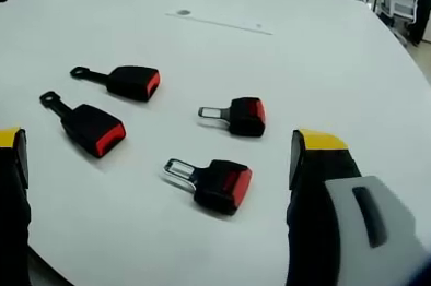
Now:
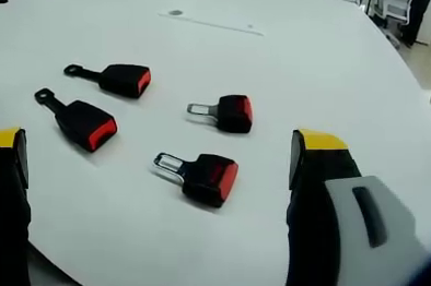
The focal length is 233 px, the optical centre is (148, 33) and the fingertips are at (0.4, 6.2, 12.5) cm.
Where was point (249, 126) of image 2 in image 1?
[263, 129]
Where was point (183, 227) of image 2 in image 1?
[190, 234]
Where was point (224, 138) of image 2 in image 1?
[237, 142]
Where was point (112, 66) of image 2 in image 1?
[120, 67]
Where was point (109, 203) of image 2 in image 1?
[117, 211]
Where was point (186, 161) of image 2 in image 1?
[198, 167]
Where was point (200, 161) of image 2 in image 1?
[213, 167]
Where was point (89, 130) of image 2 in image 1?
[96, 135]
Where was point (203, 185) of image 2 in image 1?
[216, 193]
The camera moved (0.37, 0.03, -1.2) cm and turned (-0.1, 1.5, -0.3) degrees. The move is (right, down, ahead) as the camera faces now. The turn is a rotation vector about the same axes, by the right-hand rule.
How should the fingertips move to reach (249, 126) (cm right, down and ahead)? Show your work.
Same point in image 1: (263, 129)
Lens distortion: too large to triangulate
Depth by eye: about 25.8 cm
Right of the camera: about 12.8 cm
Down from the camera: about 11.7 cm
From the fingertips = (right, down, depth) - fingertips = (12.8, 11.7, 25.8) - (0.4, 6.2, 12.5) = (12.4, 5.5, 13.3) cm
If I closed now, would that point be between the fingertips? no
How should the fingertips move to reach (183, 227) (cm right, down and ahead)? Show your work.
Same point in image 1: (190, 234)
Lens distortion: too large to triangulate
Depth by eye: about 15.8 cm
Right of the camera: about 3.2 cm
Down from the camera: about 18.1 cm
From the fingertips = (right, down, depth) - fingertips = (3.2, 18.1, 15.8) - (0.4, 6.2, 12.5) = (2.8, 11.9, 3.3) cm
If I closed now, would that point be between the fingertips? no
